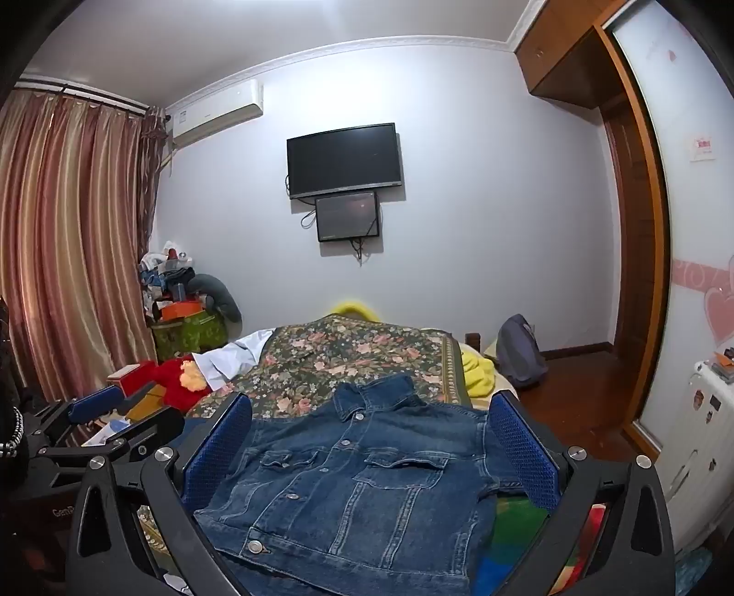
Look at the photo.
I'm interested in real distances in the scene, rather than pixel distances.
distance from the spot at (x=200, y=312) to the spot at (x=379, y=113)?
I get 1.85 m.

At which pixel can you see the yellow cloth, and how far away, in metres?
(x=477, y=372), 0.75 m

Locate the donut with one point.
I don't see a donut.

